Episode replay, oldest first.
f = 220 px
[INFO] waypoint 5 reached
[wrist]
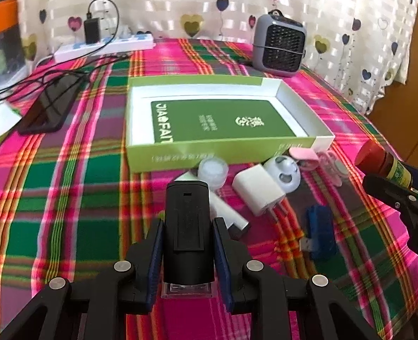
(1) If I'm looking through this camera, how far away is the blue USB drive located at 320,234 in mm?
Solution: About 168 millimeters
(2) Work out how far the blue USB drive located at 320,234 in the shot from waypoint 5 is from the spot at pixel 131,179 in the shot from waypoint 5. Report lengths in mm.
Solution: About 179 millimeters
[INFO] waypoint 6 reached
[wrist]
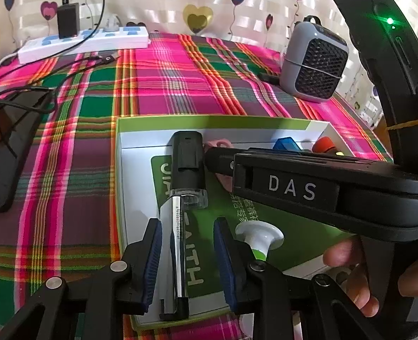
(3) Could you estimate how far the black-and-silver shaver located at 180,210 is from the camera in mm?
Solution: About 132 millimeters
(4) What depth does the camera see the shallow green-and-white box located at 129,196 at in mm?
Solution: About 152 millimeters
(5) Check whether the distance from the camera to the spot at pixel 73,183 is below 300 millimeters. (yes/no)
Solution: Yes
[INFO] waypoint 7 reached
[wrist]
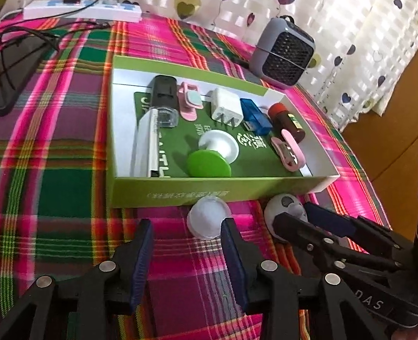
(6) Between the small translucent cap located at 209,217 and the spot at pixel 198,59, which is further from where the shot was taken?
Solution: The spot at pixel 198,59
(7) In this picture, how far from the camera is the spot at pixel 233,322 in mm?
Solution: About 116 millimeters
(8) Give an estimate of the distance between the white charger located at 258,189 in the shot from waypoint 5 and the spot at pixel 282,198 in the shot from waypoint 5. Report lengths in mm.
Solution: About 25 millimeters
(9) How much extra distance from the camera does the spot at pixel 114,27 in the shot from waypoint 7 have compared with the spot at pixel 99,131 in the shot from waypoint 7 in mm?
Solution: About 142 millimeters
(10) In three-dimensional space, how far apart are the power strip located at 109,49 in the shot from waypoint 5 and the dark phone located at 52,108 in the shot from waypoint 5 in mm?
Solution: About 266 millimeters
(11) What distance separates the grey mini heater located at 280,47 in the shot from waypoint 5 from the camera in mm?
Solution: About 375 millimeters
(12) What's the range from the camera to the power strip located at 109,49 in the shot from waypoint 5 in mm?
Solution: About 417 millimeters
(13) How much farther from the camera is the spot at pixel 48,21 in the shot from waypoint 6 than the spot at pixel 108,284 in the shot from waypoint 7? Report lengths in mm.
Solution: 220 millimeters
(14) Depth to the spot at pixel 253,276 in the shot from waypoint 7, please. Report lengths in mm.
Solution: About 76 millimeters
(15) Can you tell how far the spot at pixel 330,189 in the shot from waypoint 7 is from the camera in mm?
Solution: About 262 millimeters
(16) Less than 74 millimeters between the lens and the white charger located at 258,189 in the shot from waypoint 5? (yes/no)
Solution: No
